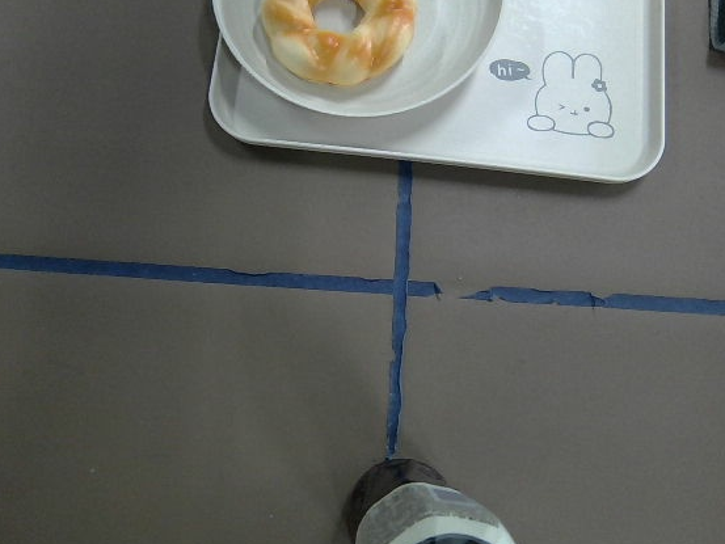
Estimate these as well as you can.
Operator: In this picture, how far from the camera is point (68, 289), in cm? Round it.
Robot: 39 centimetres
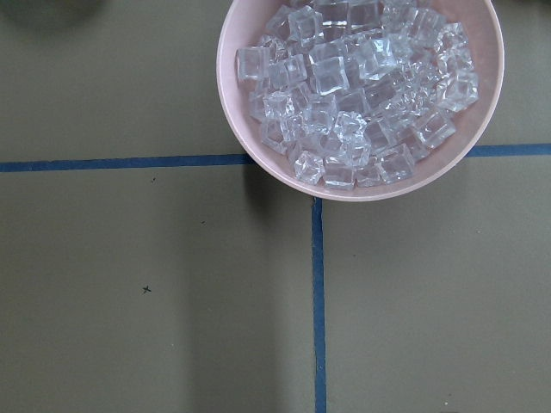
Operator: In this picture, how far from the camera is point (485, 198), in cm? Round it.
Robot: 37 centimetres
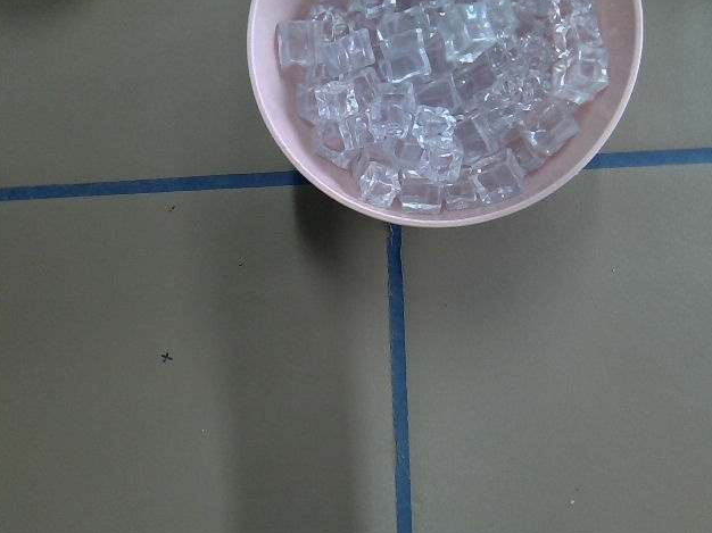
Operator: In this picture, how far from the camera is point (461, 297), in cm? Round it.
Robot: 36 centimetres
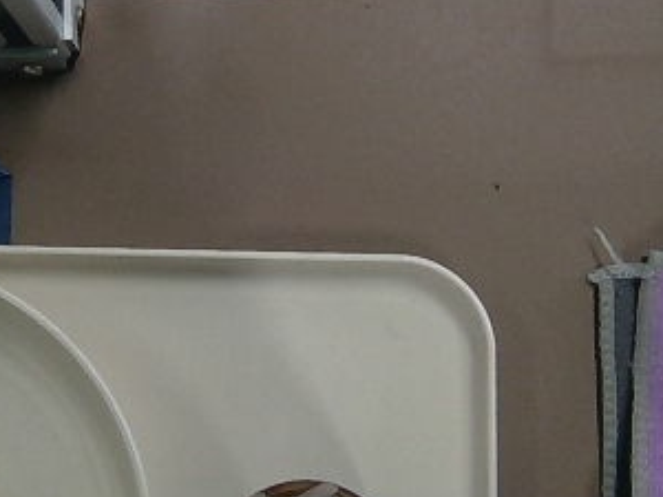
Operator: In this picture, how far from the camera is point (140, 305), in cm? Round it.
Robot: 37 centimetres
